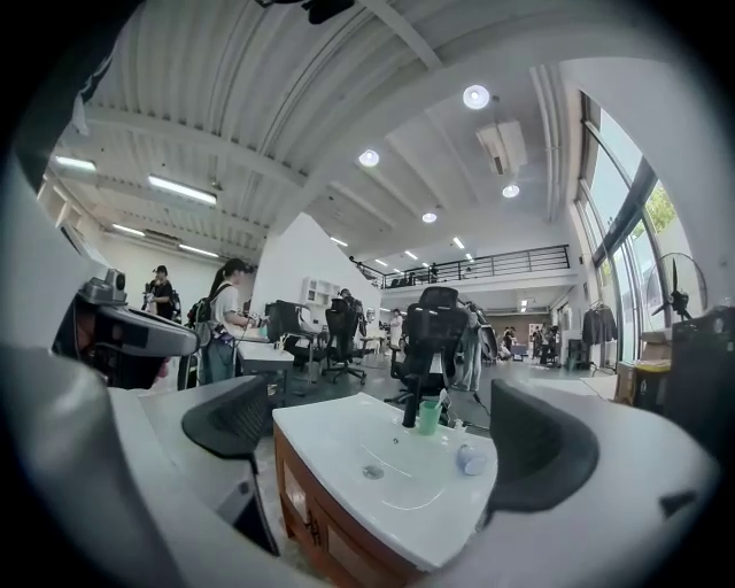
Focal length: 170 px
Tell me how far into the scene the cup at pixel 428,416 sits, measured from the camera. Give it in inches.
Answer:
18.4
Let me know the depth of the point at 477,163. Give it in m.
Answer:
4.026
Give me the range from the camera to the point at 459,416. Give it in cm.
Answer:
141.4
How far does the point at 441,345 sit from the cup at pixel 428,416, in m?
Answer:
0.933
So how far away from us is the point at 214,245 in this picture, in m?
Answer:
3.686
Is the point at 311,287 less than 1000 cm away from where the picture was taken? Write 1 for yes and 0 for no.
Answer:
1
